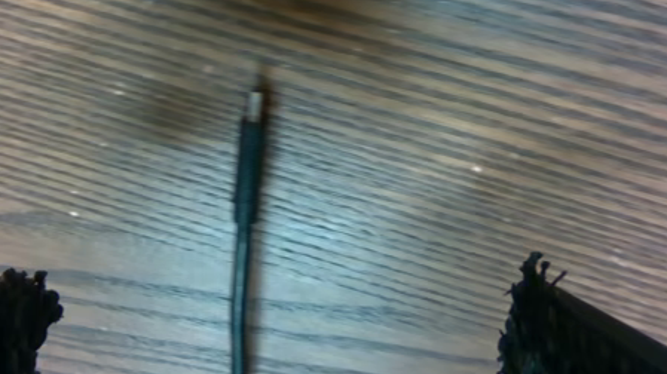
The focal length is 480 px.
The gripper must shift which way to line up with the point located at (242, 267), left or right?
Left, no doubt.
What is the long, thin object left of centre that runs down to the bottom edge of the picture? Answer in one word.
Cable
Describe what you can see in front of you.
A dark cable with a metal-tipped plug lies on a surface with a striped, wood-like grain. The plug points toward the top of the view, and light reflects softly off the surface. Two dark, ragged-edged shapes, probably your gripper's fingers, poke in at the bottom corners.
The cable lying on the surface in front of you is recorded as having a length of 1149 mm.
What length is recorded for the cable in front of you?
The cable's recorded length is 1149 mm.
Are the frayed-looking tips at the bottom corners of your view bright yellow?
No, the frayed-looking tips at the bottom corners are black.
